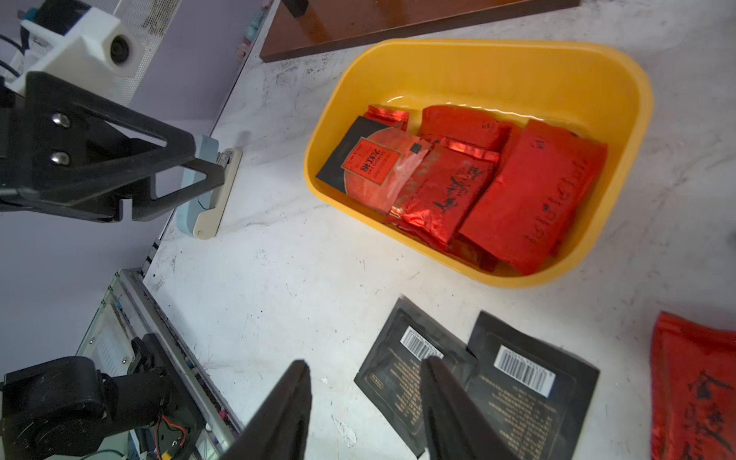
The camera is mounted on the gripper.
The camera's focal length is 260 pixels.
please estimate depth for the surface at column 457, row 174
(Unit: mm) A rough figure will do. Digits only.
Answer: 210
please estimate depth for the surface at column 307, row 412
(Unit: mm) A rough figure will do. Digits only.
Answer: 97
please estimate depth for the surface at column 105, row 257
(Unit: mm) A rough figure will do. Digits only.
Answer: 518
please estimate depth for the surface at column 469, row 348
(Unit: mm) A rough figure will do. Digits only.
Answer: 216
please estimate depth for the surface at column 277, row 361
(Unit: mm) A rough figure will do. Digits only.
Answer: 301
please estimate depth for the surface at column 570, row 112
(Unit: mm) A rough figure will do. Digits only.
Answer: 213
Would you say the surface at column 547, row 432 lies more than 80mm from where the camera is? Reply YES or NO.
Answer: YES.
Roughly how far is the surface at column 469, row 348 from the surface at column 277, row 361 in the actual scene, in mm? A rough figure will do. Digits only.
Answer: 213
